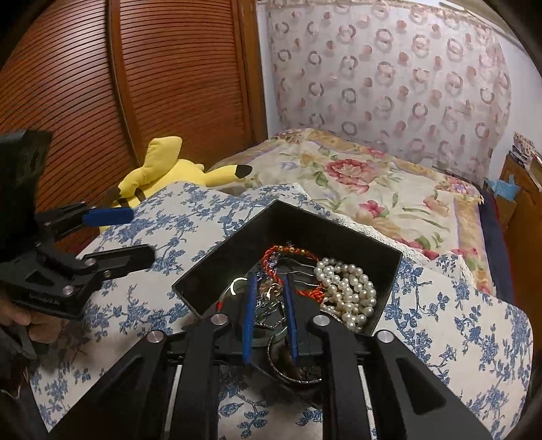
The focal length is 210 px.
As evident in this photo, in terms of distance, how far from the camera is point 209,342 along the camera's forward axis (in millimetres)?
65

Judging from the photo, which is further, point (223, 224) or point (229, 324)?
point (223, 224)

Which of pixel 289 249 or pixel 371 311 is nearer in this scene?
pixel 371 311

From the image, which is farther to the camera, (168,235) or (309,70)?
(309,70)

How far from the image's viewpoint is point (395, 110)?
52.35 inches

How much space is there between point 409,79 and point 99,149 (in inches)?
81.80

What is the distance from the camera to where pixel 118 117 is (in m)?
0.571

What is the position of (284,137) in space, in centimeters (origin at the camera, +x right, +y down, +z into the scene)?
(8.6, -55.3, 119.2)

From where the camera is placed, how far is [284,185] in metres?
0.757

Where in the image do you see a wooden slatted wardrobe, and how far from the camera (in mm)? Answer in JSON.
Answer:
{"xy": [136, 85], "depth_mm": 537}

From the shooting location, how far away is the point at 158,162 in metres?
0.531

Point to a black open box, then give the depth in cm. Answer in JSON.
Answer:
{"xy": [305, 230], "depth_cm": 19.4}

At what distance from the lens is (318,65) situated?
1.439 m

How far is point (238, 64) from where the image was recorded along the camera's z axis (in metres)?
0.897

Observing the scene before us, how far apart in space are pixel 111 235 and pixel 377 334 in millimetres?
382

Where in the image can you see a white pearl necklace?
[349,288]

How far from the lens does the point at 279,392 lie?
0.121 m

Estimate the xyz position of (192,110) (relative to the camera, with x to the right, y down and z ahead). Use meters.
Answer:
(-0.364, -0.558, 0.826)

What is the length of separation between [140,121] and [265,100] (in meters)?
1.631

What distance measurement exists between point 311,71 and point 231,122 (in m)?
1.143
